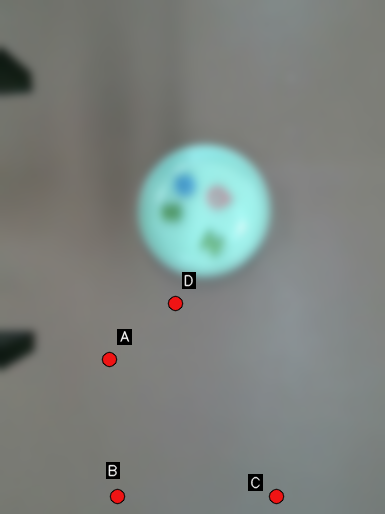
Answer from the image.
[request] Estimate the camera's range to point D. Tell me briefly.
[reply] Maybe 64 cm.
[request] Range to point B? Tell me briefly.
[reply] Around 65 cm.
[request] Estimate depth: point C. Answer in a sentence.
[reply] That's 62 cm.
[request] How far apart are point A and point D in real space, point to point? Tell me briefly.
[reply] Best guess: 14 cm.
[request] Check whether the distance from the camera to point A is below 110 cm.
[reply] yes
